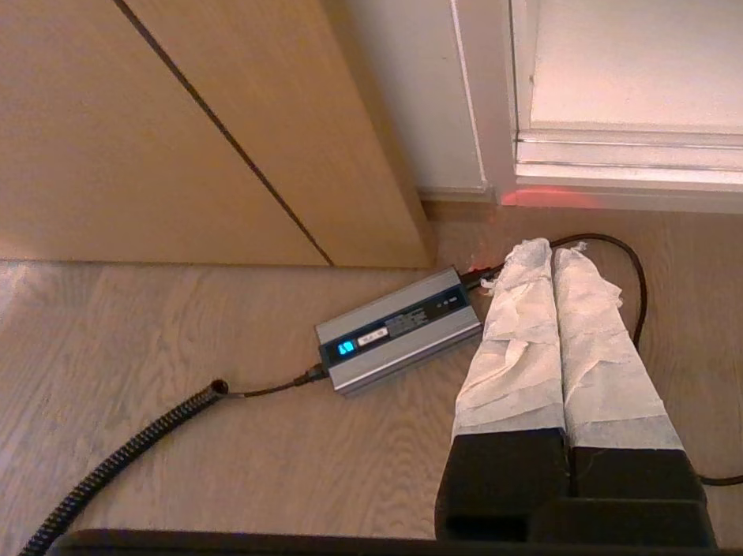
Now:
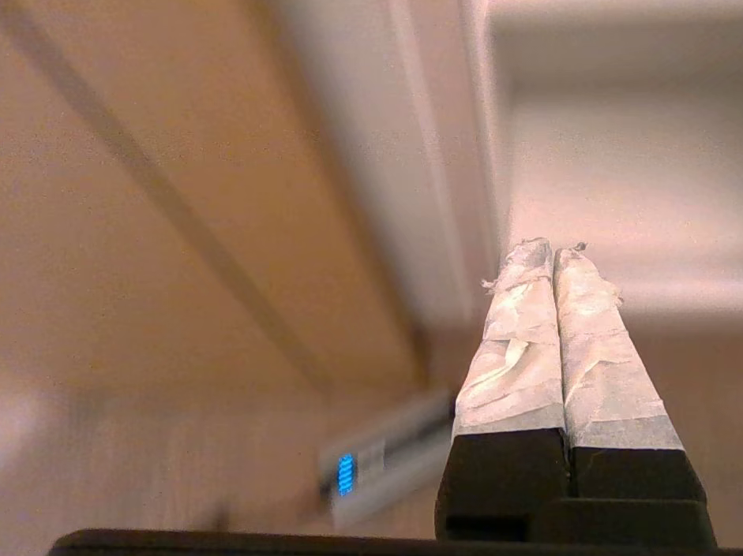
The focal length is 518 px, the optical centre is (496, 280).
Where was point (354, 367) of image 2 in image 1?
[356, 240]
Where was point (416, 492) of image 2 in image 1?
[422, 371]
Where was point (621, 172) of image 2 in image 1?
[664, 37]
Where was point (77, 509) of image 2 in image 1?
[79, 372]
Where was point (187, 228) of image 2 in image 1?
[149, 49]
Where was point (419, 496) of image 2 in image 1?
[423, 377]
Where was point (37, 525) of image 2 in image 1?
[42, 385]
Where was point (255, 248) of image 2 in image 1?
[233, 80]
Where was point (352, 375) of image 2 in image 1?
[355, 250]
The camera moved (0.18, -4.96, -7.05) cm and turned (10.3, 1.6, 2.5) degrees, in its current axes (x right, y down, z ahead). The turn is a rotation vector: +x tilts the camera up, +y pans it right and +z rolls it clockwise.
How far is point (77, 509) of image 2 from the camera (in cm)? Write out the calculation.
In image 1: (79, 372)
Lens distortion: small
With the camera's turn undone = (79, 372) rotated by (-10.3, -1.6, -2.5) degrees = (38, 496)
Parallax in x = 38 - 77 = -39 px
Pixels from centre = 38 - 496 = -458 px
Depth = (focal length * move right - pixels from centre * move ahead) / parallax = (518 * 0.18 - (-458) * (-7.05)) / (-39) = (93.24 - 3228.9) / (-39) = -3135.66 / (-39) = 80.4 cm
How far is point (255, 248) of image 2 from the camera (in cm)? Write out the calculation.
In image 1: (233, 80)
Lens distortion: small
With the camera's turn undone = (233, 80) rotated by (-10.3, -1.6, -2.5) degrees = (222, 190)
Parallax in y = 190 - 248 = -58 px
Pixels from centre = 190 - 280 = -90 px
Depth = (focal length * move down - pixels from centre * move ahead) / parallax = (518 * (-4.96) - (-90) * (-7.05)) / (-58) = (-2569.28 - 634.5) / (-58) = -3203.78 / (-58) = 55.2 cm
